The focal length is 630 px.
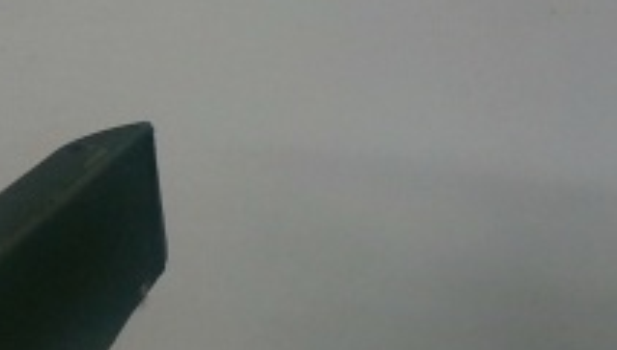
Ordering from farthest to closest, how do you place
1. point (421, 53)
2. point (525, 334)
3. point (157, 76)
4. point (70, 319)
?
point (157, 76)
point (421, 53)
point (525, 334)
point (70, 319)

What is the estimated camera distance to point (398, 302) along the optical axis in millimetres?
181

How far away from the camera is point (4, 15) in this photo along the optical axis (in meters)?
0.279

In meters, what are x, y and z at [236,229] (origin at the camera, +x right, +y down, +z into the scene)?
(-0.022, 0.017, 0.204)

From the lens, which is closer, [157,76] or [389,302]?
[389,302]

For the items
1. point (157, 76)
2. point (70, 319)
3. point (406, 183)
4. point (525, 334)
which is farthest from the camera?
point (157, 76)

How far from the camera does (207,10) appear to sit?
0.255 m

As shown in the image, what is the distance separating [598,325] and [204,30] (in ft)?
0.574

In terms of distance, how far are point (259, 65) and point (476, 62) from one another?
80 millimetres

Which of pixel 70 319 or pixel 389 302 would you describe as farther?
pixel 389 302

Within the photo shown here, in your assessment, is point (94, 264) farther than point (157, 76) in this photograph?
No

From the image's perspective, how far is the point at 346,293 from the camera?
0.186m

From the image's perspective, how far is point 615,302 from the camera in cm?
16.6

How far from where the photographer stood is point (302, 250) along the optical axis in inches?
7.69

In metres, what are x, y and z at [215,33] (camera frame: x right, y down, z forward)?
(-0.035, -0.055, 0.247)

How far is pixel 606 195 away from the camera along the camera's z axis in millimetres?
181

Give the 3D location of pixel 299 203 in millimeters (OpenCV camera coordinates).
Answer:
(-2, 9, 203)

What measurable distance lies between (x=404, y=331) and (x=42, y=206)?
0.410ft

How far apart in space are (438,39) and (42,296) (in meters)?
0.181

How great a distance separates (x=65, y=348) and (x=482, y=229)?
0.135 m

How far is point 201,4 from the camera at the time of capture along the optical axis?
10.15 inches

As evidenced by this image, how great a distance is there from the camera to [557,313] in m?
0.169
